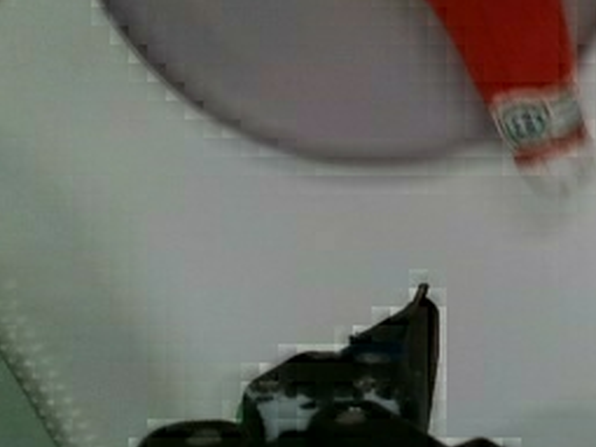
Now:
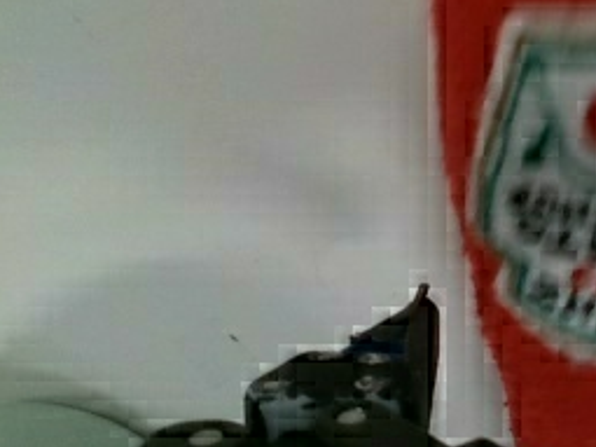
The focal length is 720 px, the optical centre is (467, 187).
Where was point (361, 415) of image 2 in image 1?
on the gripper
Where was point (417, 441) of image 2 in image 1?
on the gripper
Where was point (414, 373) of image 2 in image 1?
on the gripper
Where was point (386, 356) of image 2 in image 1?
on the gripper
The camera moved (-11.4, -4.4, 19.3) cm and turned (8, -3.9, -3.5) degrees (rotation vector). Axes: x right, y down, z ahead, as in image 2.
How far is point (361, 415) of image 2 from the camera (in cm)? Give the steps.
In image 1: it moves with the camera, so can't triangulate
Depth by eye: about 10.0 cm
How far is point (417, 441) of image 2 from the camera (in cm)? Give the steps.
In image 1: it moves with the camera, so can't triangulate
Depth by eye: about 9.5 cm
